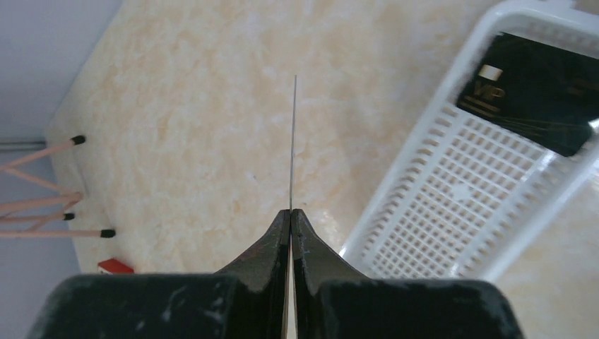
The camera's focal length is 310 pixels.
extra depth of pixel (9,171) over pixel (263,268): 73.9 centimeters
pixel (519,220) camera range: 23.7 centimeters
z offset pixel (118,82) from pixel (302,193): 22.4 centimeters
